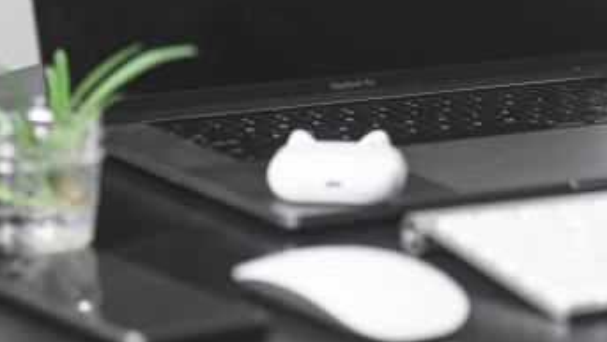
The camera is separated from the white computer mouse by 36 inches.
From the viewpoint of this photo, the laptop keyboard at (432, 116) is 46 inches away.
